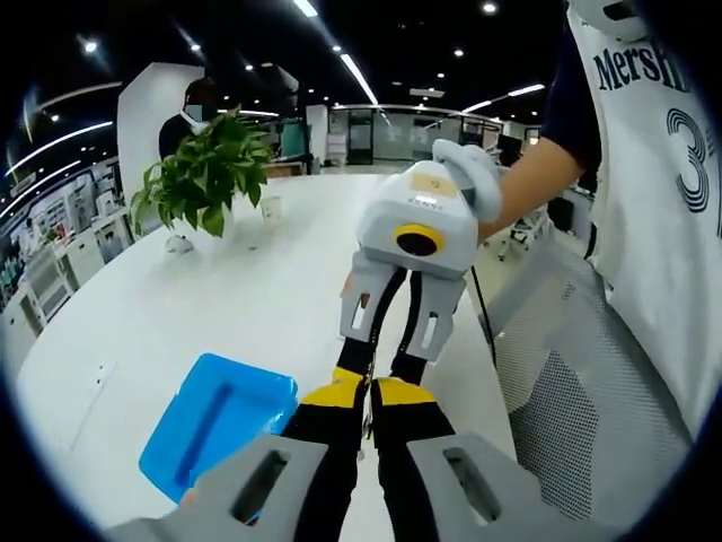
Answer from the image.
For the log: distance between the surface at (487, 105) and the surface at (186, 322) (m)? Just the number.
6.631
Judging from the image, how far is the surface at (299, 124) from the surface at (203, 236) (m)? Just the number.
1.269
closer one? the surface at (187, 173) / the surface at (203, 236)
surface at (187, 173)
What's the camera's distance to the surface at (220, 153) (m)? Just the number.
0.408
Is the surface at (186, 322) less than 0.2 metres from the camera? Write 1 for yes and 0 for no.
0
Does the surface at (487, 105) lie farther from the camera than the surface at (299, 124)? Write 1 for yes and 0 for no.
1
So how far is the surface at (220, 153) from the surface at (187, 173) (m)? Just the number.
0.089
